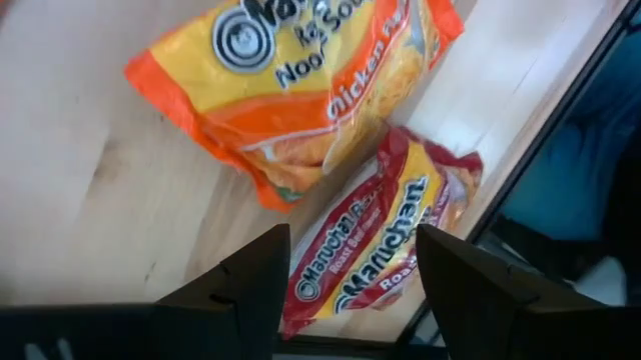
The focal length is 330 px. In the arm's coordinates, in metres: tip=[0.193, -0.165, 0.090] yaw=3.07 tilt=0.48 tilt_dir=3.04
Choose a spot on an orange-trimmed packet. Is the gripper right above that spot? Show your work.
Orange-trimmed packet: at (278, 78)
Where the gripper would land: (282, 179)
Offset right in the image: about -0.006 m
Offset up in the image: about 0.050 m
Image right, in the arm's axes = (cos(yaw), sin(yaw)) = (cos(3.07), sin(3.07)) = (-0.997, 0.072)
Image up, in the arm's axes = (-sin(yaw), cos(yaw)) = (-0.072, -0.997)
Move = offset right * image right + offset up * image up = -0.006 * (-0.997, 0.072) + 0.050 * (-0.072, -0.997) = (0.002, -0.050) m
Goal = tip + move = (0.193, -0.165) + (0.002, -0.050) = (0.195, -0.215) m
Distance to move = sqrt(0.002^2 + (-0.050)^2) = 0.050 m
Lined up (within 0.02 m)? 0.050 >= 0.02, so no
